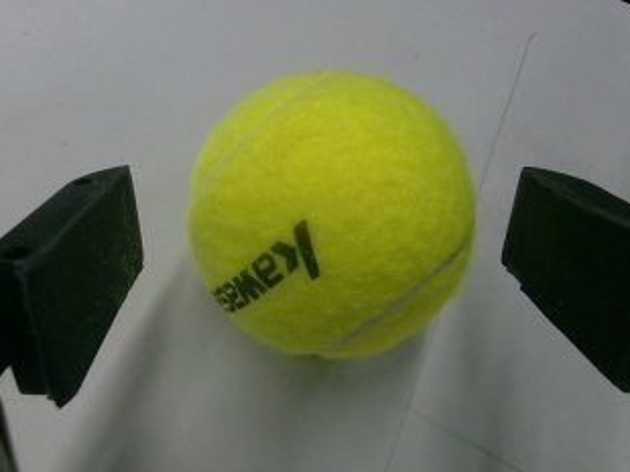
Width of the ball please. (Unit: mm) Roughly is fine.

58 mm

